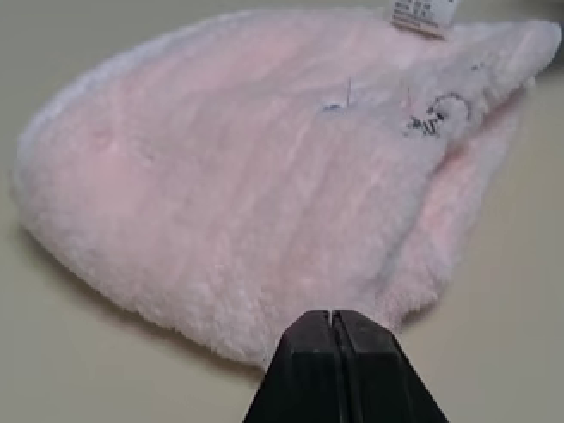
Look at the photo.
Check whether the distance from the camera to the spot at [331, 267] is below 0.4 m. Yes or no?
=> Yes
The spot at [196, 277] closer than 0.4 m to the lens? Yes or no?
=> Yes
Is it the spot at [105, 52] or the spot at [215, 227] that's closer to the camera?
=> The spot at [215, 227]
